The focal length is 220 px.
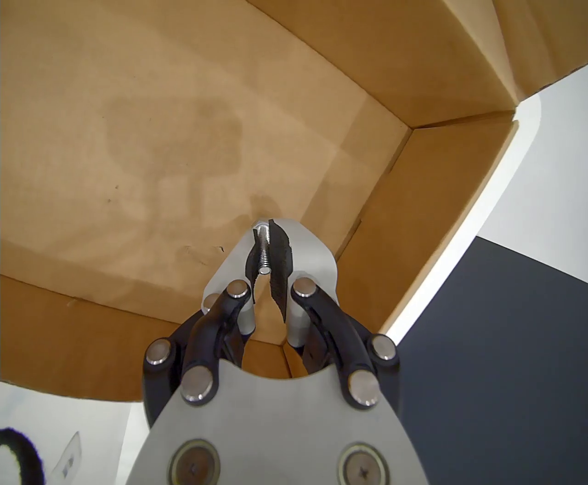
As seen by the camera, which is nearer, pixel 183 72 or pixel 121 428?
pixel 183 72

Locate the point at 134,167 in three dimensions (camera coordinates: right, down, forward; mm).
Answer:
(-86, -40, 125)

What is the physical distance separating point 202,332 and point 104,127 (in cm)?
12.3

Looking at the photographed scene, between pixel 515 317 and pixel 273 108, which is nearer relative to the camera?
pixel 273 108

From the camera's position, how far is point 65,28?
94 mm

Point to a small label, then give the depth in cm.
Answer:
(69,459), 20.3 cm

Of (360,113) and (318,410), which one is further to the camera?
(360,113)

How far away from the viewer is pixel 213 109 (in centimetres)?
12.3

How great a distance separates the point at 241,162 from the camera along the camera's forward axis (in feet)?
0.45

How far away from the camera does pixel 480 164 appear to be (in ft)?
0.34

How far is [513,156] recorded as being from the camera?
0.19 metres

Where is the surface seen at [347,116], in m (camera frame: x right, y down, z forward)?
(0.042, -0.078, 0.139)

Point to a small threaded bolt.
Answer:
(262,255)

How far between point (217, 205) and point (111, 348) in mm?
104

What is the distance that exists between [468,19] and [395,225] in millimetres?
101

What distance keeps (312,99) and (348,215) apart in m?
0.08

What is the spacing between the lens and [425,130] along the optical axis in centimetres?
14.0

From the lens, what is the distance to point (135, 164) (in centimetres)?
12.5

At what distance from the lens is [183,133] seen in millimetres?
124
